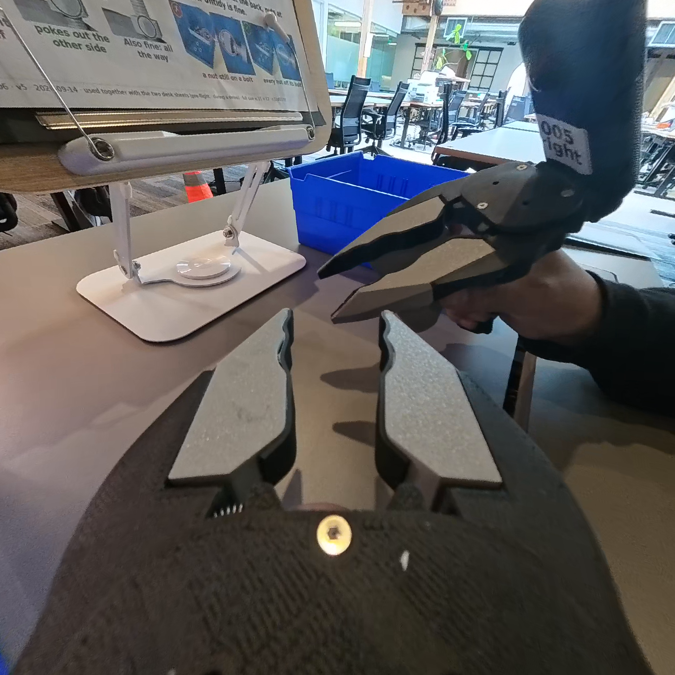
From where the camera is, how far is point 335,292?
34.8 cm

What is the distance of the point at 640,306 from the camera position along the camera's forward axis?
0.663 ft

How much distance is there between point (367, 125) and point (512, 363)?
188.97 inches

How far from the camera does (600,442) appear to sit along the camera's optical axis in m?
0.222

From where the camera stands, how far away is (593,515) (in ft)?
0.595

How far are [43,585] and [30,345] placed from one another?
7.88 inches

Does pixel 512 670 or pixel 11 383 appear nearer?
pixel 512 670

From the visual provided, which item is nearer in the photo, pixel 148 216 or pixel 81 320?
pixel 81 320

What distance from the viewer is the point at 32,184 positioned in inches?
6.15

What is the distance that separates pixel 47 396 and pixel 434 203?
1.037 ft

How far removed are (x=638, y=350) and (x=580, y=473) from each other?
10.2 cm

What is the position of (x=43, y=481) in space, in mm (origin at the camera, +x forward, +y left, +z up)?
(169, 176, -86)

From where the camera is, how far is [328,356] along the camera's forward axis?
0.267 meters

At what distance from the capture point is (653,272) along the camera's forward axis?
0.469m

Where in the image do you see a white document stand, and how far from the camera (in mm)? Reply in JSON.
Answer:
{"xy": [190, 292], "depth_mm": 316}

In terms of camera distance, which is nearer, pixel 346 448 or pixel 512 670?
pixel 512 670

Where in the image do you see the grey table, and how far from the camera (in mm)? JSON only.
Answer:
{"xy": [73, 383], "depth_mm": 221}

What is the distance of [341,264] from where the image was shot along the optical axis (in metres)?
0.205

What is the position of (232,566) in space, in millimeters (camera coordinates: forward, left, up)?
(46, 17, -37)
